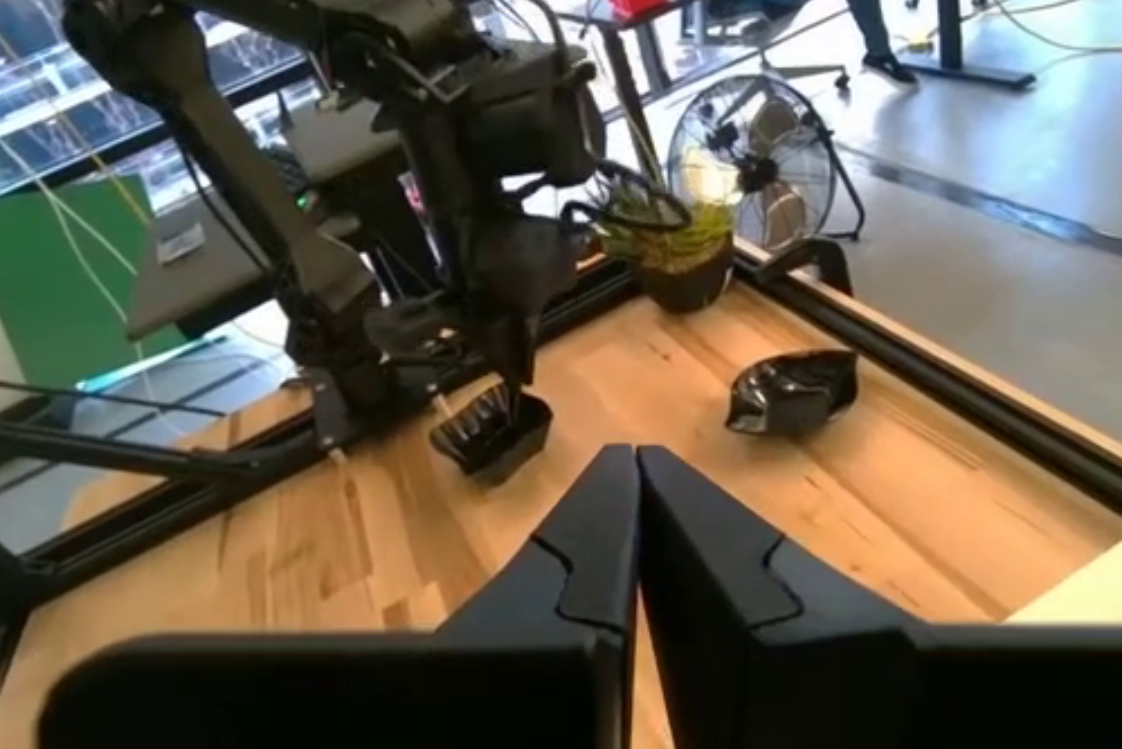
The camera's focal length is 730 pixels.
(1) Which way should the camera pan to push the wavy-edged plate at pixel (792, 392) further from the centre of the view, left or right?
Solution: left
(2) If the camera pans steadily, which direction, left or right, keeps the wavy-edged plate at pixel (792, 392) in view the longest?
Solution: right
